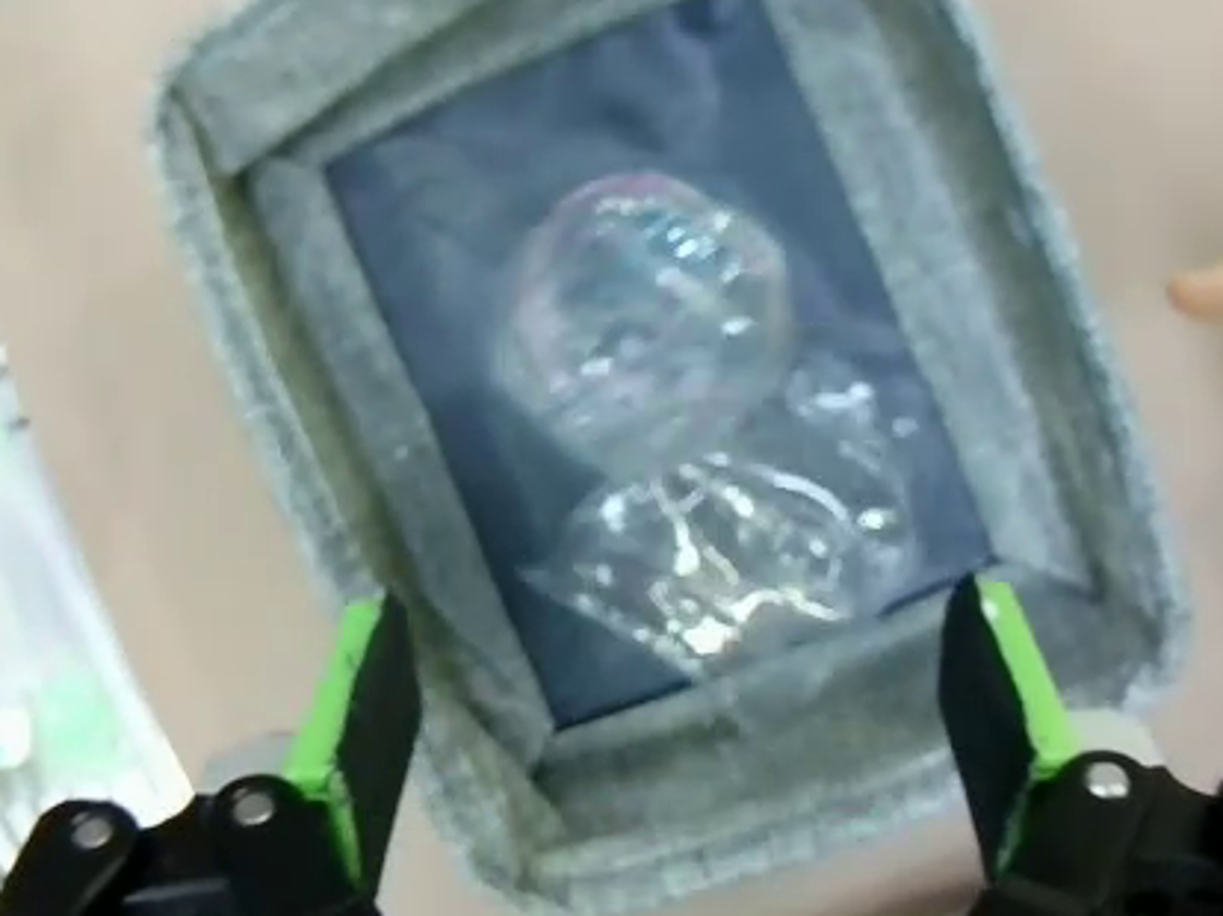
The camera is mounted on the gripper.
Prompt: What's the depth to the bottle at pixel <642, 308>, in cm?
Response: 34.4

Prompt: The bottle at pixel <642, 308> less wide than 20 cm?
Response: Yes.

